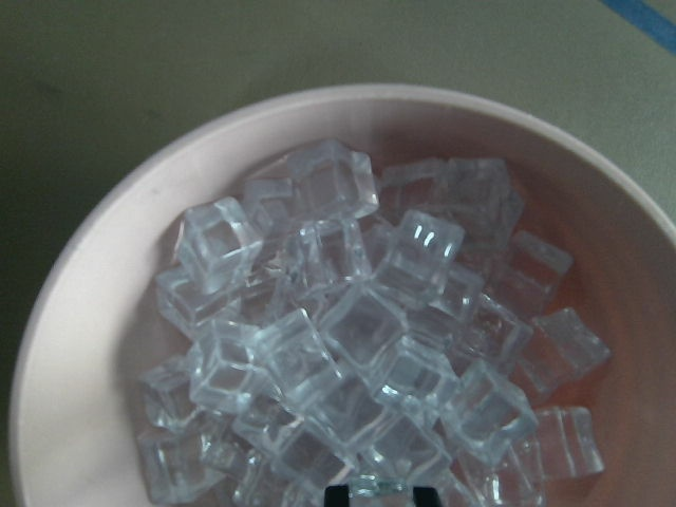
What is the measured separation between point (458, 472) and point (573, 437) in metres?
0.04

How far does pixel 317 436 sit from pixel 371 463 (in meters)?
0.02

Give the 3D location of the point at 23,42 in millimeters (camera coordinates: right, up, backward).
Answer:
(-140, 93, -216)

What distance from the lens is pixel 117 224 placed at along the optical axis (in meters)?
0.13

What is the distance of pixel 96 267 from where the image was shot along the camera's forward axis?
5.52 inches

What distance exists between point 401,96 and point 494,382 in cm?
10.2

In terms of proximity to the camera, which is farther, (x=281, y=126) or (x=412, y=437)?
(x=412, y=437)

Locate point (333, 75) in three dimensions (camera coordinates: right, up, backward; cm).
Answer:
(-0.3, 7.8, -21.7)

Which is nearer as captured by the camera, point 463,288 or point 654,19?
point 463,288

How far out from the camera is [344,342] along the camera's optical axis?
0.542 ft

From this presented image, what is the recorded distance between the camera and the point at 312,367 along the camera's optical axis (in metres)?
0.17

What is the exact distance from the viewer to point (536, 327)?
0.582 ft

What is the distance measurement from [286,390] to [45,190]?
0.15 meters

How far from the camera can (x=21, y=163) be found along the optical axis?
0.727 ft

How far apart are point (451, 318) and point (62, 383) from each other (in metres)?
0.13

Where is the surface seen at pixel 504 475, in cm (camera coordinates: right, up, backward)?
(6.1, -8.3, -18.2)

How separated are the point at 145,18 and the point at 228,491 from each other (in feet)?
0.66

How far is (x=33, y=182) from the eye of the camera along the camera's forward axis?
22.2 cm

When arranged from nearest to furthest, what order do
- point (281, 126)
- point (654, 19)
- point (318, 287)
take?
point (281, 126)
point (318, 287)
point (654, 19)

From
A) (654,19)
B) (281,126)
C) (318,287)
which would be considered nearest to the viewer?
(281,126)

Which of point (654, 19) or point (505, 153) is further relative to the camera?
point (654, 19)

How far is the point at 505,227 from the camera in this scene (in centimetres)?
16.6

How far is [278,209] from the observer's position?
6.58 inches
